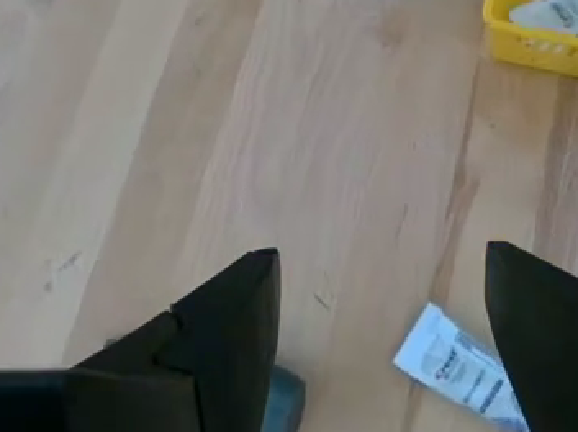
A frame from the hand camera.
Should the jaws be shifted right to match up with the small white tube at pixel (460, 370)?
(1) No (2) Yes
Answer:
(2) Yes
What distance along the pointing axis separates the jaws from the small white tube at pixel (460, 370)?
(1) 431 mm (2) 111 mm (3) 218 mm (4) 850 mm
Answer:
(2) 111 mm
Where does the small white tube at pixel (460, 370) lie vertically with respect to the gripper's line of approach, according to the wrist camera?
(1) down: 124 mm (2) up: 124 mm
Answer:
(1) down: 124 mm
